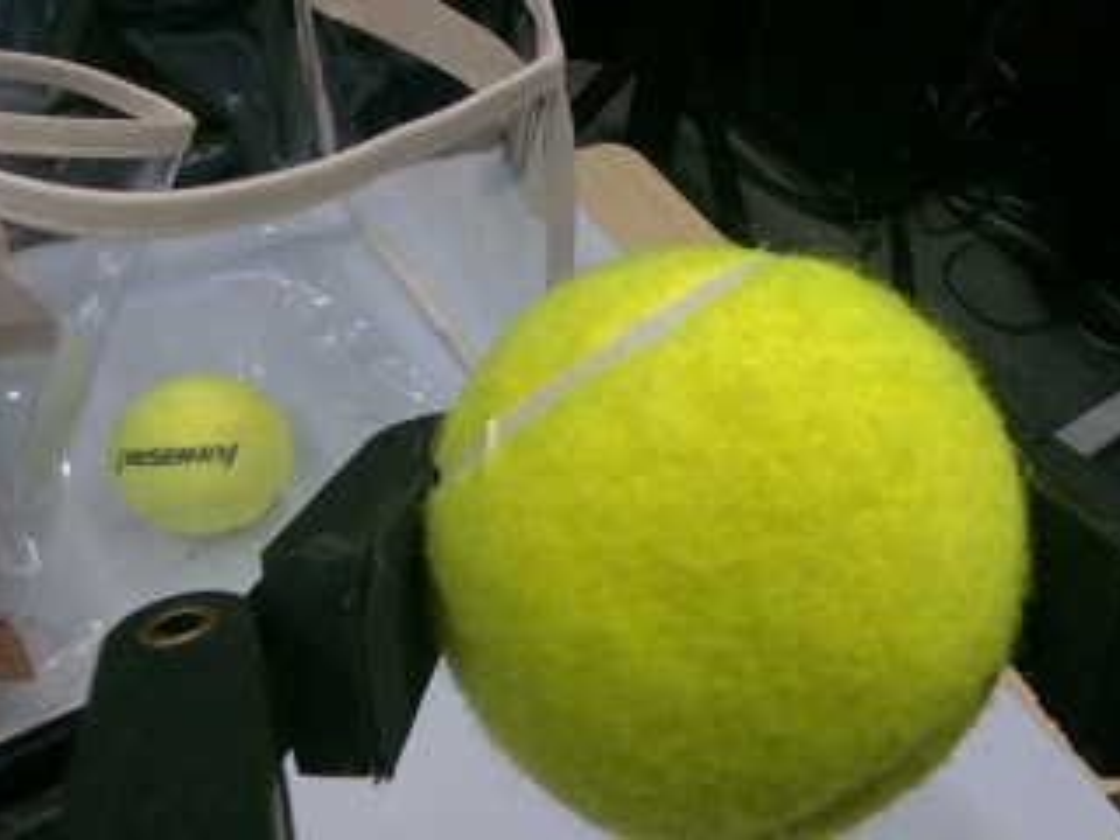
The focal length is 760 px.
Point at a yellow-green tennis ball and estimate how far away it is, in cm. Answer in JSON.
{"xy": [729, 498], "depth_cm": 6.6}
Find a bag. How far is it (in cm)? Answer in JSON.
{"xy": [327, 278], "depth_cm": 43.3}
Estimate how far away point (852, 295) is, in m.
0.077
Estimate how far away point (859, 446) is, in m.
0.067
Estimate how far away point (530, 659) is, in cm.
7.1
